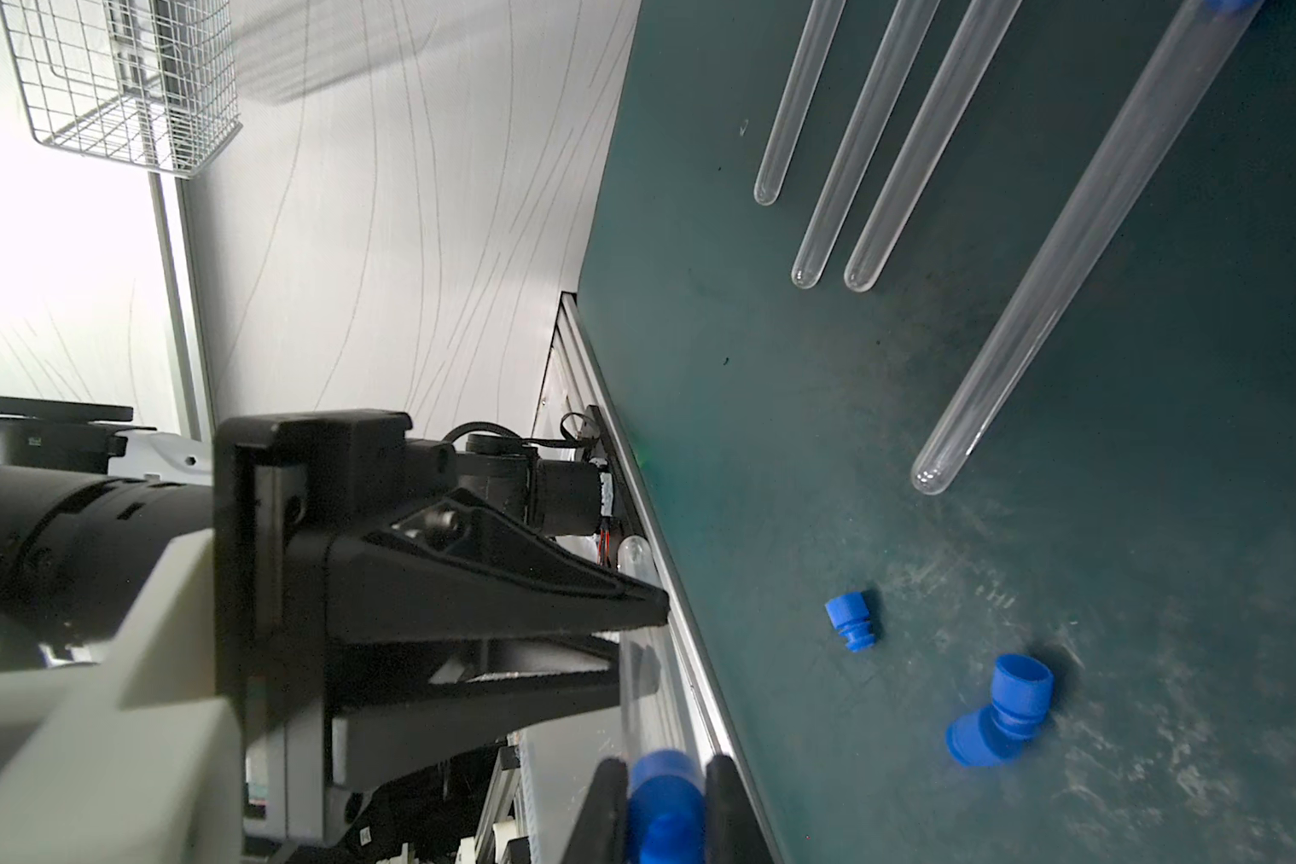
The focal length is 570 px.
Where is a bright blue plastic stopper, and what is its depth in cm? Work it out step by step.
Position in the image: (988, 737)
Endpoints: (967, 765), (1041, 663)
Size in pixels = sqrt((1041 - 967)**2 + (765 - 663)**2) = 126 px
Actual size ~ 3.8 cm
Distance from the camera = focal length * actual size / size in pixels = 570 * 3.8 / 126 = 17.2 cm
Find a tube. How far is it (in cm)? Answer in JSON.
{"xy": [1198, 15], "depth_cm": 15.0}
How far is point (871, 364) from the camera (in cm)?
24.8
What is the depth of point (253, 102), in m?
0.518
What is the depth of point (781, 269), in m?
0.311
